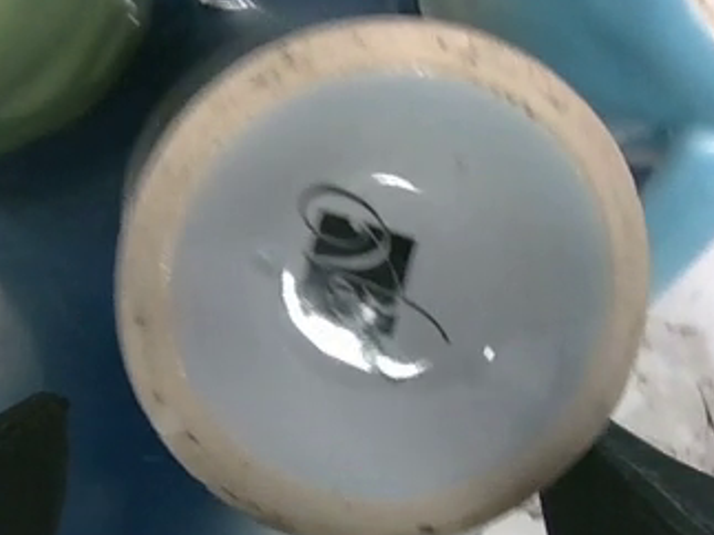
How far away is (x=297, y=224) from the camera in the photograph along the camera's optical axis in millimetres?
108

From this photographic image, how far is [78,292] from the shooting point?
0.19 metres

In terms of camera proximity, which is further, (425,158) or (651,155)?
(651,155)

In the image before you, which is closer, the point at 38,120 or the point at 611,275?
the point at 611,275

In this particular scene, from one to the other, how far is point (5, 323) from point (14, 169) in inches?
1.35

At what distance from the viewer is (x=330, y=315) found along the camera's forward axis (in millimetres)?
112

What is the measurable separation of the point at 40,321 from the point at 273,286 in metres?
0.10

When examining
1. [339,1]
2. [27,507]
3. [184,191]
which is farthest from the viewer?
[339,1]

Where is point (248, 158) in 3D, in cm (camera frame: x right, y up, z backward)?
(-1.3, 1.3, -10.2)

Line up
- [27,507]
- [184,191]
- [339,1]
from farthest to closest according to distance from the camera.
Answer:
[339,1]
[27,507]
[184,191]

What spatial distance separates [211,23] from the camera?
7.41 inches

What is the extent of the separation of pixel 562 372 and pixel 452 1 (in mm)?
88

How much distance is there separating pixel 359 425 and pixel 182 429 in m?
0.02

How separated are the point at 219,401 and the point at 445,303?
0.103 ft

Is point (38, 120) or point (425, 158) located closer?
point (425, 158)

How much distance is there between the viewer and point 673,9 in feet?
0.37

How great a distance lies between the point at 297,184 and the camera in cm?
10.6

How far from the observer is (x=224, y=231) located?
4.10 inches

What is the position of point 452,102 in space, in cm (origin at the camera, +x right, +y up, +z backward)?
(1.1, 1.9, -10.4)

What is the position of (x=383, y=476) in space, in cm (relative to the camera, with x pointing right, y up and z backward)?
(0.3, -2.7, -11.2)

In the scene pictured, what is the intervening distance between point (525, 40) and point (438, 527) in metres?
0.08

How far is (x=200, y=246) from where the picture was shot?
0.339 feet

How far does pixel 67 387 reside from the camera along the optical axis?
7.65 inches
